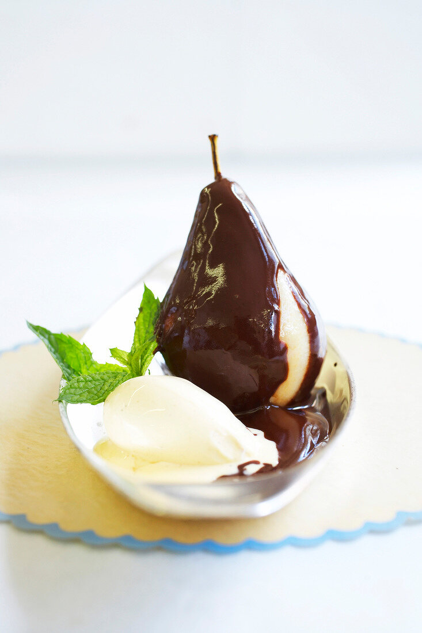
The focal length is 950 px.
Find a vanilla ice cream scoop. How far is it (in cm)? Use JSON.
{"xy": [181, 425], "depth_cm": 35.9}
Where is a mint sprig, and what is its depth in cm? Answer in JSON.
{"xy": [94, 372], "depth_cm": 40.1}
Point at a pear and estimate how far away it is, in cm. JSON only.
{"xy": [238, 309], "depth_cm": 39.0}
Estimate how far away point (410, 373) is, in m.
0.455
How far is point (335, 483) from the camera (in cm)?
36.3
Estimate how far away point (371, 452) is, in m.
0.386
